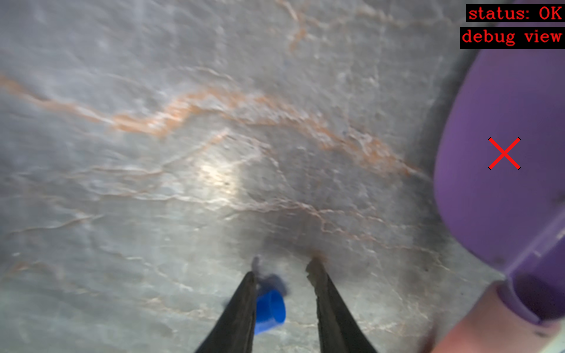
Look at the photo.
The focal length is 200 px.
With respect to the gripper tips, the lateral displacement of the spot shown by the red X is 6.4 cm to the right.
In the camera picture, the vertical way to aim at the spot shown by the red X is up.
